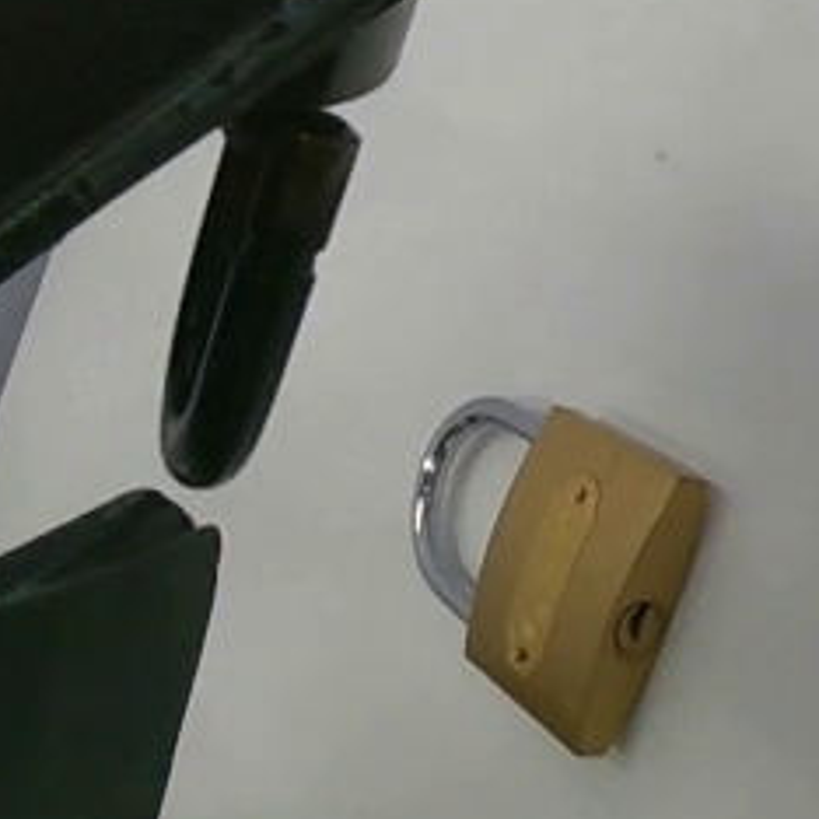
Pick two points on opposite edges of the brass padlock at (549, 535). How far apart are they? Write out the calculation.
True size ~ 6.5 cm
Edge pixels: (491, 676), (598, 420)
Apparent size = sqrt((598 - 491)**2 + (676 - 420)**2) = 277 px
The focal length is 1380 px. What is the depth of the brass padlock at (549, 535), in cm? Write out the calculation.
Depth = focal length * true size / apparent size = 1380 * 6.5 / 277 = 32.4 cm
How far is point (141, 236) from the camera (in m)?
0.591
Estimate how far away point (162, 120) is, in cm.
11.3
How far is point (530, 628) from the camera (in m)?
0.315
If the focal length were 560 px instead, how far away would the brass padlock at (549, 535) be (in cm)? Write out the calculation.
Depth = focal length * true size / apparent size = 560 * 6.5 / 277 = 13.1 cm
